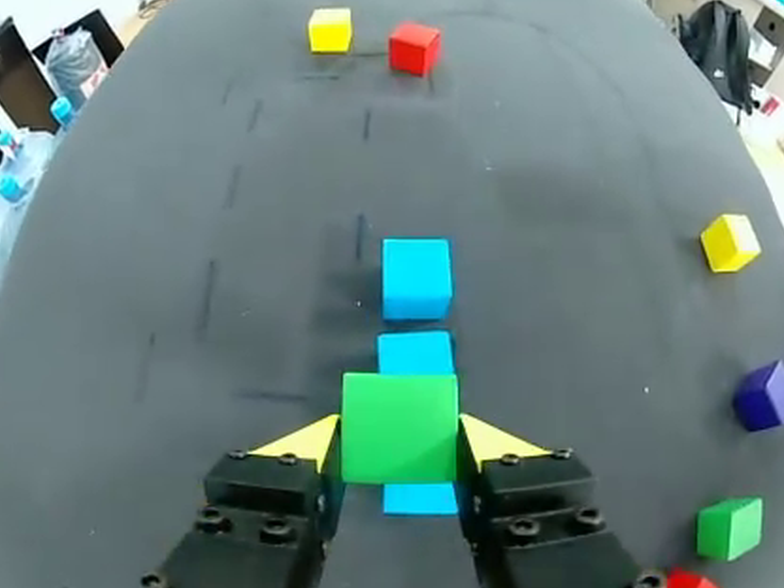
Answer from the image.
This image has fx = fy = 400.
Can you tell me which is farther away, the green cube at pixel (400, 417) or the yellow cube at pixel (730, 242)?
the yellow cube
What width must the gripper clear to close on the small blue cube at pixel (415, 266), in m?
0.030 metres
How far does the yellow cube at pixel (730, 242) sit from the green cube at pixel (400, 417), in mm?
245 millimetres
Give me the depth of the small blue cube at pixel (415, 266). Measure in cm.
17.9 centimetres
